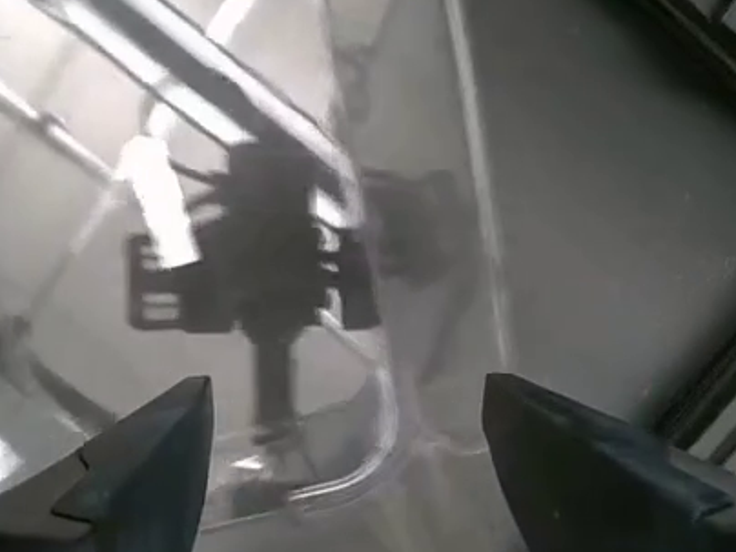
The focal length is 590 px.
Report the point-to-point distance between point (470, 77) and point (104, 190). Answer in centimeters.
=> 11.5
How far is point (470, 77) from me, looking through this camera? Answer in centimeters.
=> 18.3
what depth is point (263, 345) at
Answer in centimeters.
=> 18.2
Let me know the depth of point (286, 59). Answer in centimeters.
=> 17.4
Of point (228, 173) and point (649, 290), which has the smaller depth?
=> point (228, 173)
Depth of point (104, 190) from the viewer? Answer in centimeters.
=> 16.8
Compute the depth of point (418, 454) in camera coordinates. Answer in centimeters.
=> 19.5
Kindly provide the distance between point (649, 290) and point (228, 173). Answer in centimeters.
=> 14.0
